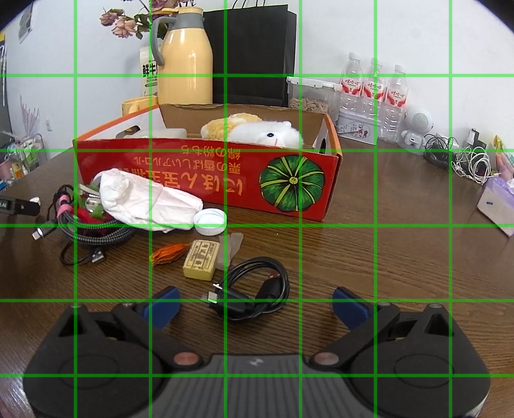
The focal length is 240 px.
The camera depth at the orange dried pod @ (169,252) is one hundred seventy-seven millimetres.
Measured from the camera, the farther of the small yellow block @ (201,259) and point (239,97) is point (239,97).
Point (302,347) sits one hundred thirty-four millimetres from the camera.
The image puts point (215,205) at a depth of two hundred forty-five millimetres.
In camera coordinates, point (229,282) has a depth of one hundred sixty-four millimetres.
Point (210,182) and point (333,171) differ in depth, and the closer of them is point (333,171).
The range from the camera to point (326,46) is four hundred eighty-eight millimetres.
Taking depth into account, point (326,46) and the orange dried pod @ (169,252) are six hundred sixty-two millimetres apart.
